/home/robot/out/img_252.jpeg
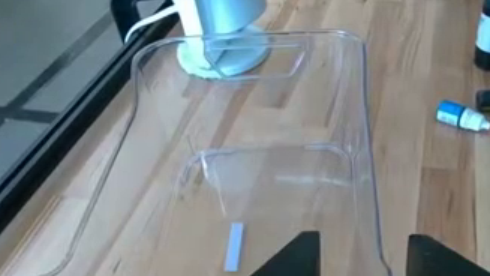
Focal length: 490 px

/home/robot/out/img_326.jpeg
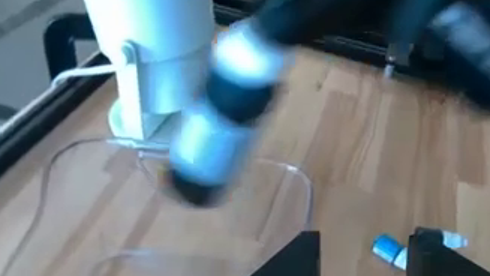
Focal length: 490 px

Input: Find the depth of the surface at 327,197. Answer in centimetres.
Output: 46.8
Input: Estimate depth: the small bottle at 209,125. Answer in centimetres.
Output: 22.4
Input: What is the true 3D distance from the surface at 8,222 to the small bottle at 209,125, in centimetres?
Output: 27.8
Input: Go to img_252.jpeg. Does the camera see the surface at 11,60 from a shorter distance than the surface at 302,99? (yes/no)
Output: No
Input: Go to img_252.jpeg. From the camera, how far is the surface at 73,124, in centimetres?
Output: 49.8
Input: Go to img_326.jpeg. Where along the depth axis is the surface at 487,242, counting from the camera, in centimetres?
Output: 43.2
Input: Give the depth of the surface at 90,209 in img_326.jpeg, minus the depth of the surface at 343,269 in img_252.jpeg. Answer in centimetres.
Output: 11.2
